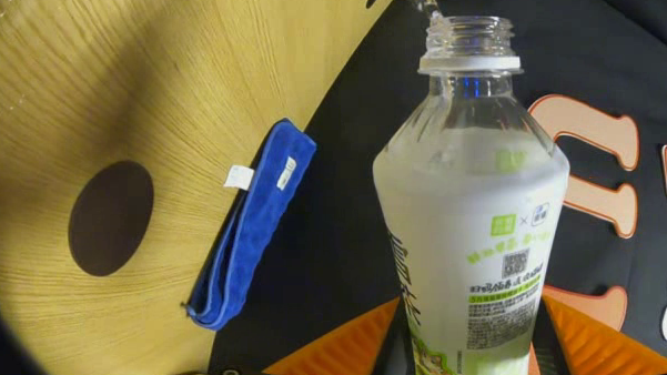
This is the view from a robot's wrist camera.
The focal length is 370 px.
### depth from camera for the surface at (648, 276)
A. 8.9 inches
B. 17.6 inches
B

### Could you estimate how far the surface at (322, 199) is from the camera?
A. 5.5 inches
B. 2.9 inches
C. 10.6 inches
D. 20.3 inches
D

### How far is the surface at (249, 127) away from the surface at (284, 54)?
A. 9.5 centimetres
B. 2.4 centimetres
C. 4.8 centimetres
A

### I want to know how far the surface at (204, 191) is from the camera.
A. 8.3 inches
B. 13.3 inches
B

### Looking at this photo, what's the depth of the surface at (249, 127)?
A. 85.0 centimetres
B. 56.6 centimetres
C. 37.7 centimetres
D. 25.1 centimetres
C

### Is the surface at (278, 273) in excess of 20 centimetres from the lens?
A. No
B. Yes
B

